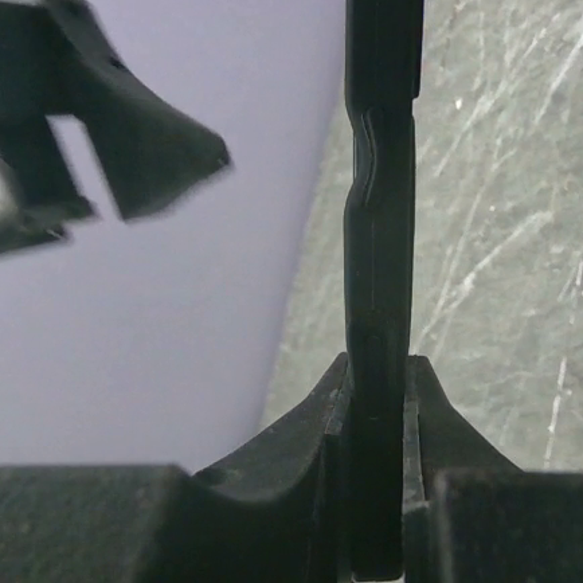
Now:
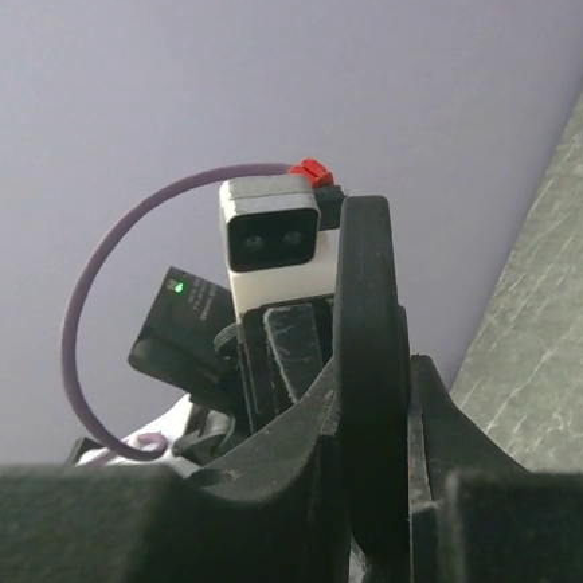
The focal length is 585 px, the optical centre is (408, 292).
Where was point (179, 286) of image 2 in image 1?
moved
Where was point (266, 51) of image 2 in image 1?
out of view
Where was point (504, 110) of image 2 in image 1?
[261, 137]
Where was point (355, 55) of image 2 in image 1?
hidden
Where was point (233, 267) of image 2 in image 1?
moved
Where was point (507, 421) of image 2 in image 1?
hidden
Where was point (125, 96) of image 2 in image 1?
out of view
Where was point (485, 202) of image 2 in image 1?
[260, 230]
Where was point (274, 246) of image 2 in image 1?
moved
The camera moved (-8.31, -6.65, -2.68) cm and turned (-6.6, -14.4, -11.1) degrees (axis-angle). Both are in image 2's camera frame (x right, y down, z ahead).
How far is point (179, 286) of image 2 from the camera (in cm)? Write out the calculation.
Match in image 1: it moved, so can't triangulate
Estimated depth ≈ 33.1 cm
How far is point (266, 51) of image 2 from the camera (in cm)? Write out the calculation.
Match in image 1: out of view, so can't triangulate
Estimated depth ≈ 72.6 cm
